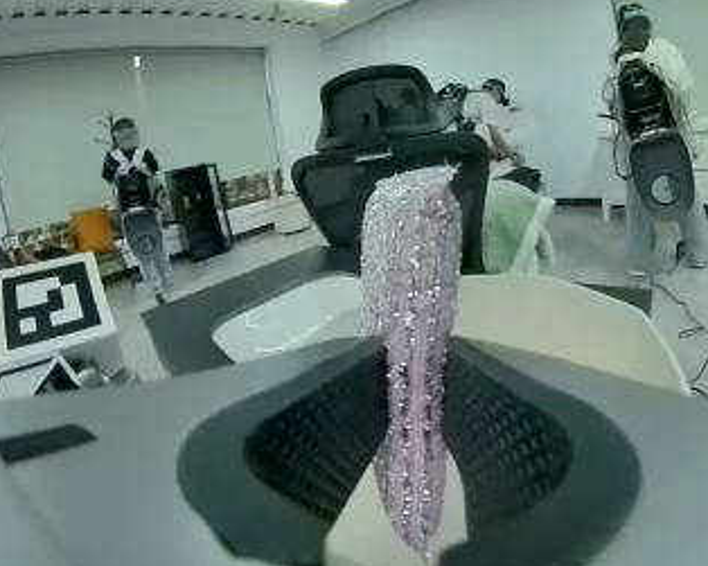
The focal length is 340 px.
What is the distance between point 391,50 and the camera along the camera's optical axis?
11.402ft

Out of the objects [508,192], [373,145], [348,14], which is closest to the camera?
[373,145]

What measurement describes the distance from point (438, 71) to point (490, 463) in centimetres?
398.5

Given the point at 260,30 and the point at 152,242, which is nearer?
the point at 152,242

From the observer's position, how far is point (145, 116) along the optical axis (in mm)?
3374

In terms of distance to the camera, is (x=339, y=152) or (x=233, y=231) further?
(x=233, y=231)

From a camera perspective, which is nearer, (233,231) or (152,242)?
(152,242)

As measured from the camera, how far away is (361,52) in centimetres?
378.7

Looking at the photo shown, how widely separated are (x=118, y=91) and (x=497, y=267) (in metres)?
4.220

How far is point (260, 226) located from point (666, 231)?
431.9 cm

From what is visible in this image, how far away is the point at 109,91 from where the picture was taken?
3054 millimetres

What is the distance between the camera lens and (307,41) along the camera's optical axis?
12.903 ft

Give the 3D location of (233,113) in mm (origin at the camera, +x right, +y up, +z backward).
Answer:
(-1617, 2036, -3945)

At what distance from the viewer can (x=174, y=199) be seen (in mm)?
3574

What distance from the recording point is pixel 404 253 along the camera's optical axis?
100 mm

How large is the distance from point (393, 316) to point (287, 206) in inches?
164.05

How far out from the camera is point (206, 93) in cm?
366.5

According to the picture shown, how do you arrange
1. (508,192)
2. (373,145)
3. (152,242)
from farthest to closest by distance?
(152,242) → (508,192) → (373,145)

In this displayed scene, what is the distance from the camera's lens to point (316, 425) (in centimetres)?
8.6

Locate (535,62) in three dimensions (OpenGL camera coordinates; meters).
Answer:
(1.689, 2.018, -2.421)

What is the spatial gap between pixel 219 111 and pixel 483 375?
15.150 ft

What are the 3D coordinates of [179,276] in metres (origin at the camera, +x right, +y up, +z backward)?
(-1.750, 0.001, -3.425)

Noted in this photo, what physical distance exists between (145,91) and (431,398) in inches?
177.13
